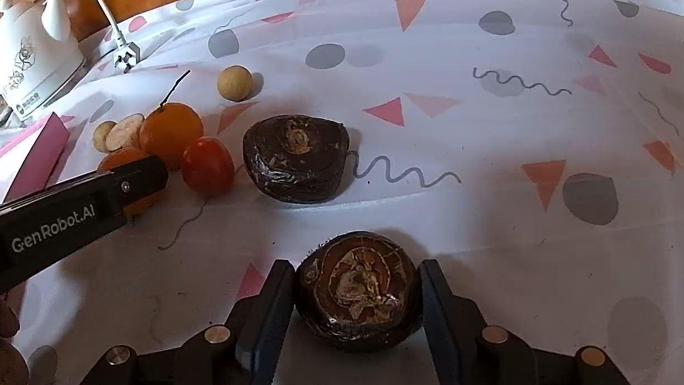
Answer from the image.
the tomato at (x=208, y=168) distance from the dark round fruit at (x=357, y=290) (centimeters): 10
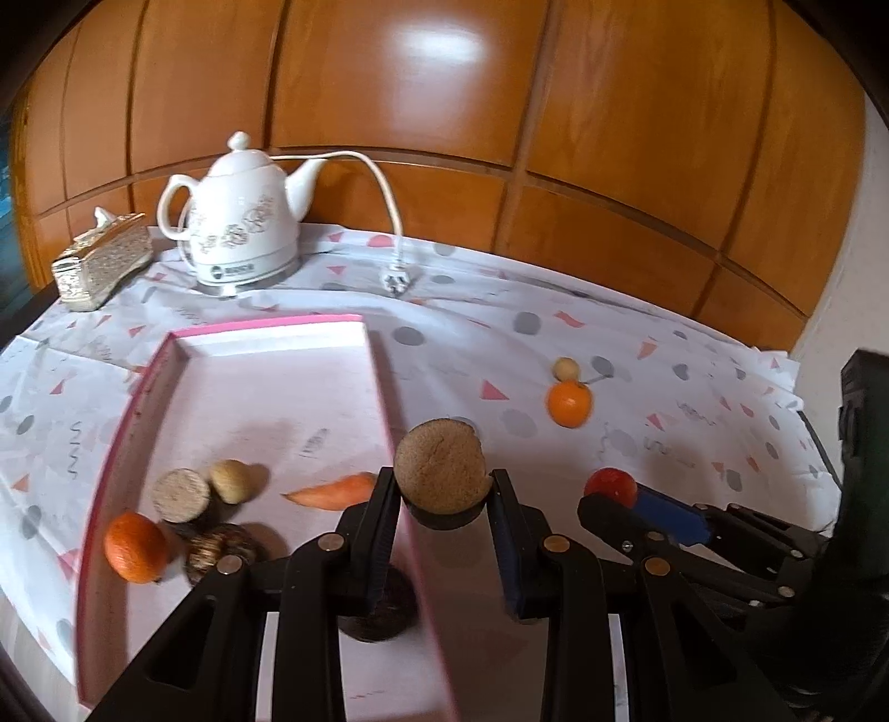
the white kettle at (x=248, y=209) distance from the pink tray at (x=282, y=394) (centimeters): 23
